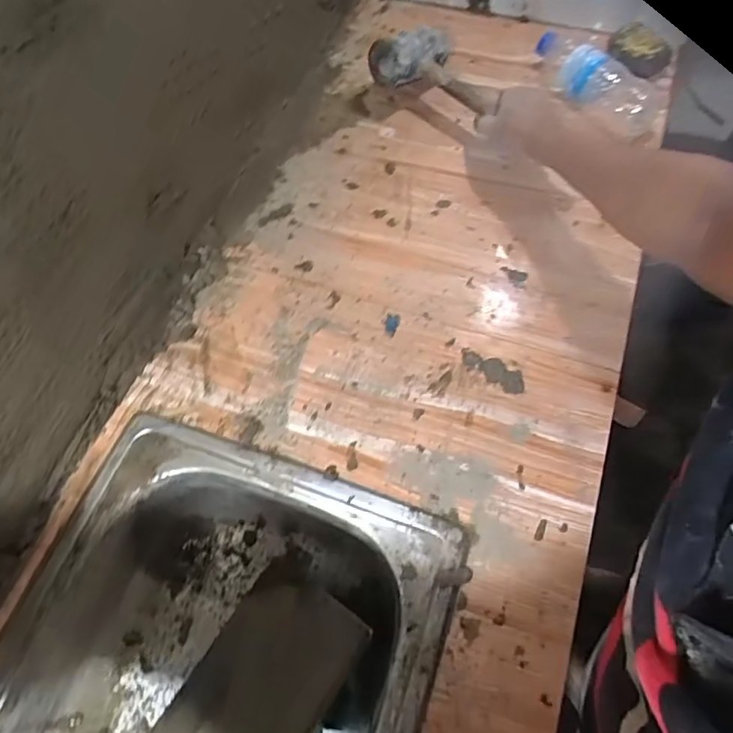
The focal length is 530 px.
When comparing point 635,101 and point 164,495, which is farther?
point 635,101

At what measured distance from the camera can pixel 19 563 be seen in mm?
531

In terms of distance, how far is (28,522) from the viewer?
21.00 inches

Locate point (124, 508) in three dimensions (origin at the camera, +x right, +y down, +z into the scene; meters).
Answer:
(-0.254, 0.149, 0.558)

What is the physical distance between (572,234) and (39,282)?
0.606m

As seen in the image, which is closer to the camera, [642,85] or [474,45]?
[642,85]

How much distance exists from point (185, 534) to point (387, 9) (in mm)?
885

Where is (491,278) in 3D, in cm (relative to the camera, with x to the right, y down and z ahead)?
(15.6, -11.0, 66.3)

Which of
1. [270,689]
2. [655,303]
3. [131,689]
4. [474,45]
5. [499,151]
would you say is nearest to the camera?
[270,689]

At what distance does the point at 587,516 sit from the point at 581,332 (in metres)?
0.213

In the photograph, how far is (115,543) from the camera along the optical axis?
563 mm

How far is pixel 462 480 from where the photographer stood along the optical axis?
0.550 meters

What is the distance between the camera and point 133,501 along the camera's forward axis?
1.849 feet

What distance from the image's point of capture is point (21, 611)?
1.704 feet

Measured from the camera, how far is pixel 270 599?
0.586m

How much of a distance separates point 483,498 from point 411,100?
60.5cm

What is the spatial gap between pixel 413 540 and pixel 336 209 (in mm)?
446

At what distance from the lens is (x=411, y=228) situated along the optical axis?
0.708m

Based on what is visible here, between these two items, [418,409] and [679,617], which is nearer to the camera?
[679,617]

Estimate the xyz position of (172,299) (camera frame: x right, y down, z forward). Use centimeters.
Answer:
(-24.5, -8.5, 67.3)

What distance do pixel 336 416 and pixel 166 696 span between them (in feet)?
1.204

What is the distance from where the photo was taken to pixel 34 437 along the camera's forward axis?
1.683 feet

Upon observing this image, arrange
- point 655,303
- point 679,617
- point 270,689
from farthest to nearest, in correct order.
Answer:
point 655,303 → point 270,689 → point 679,617
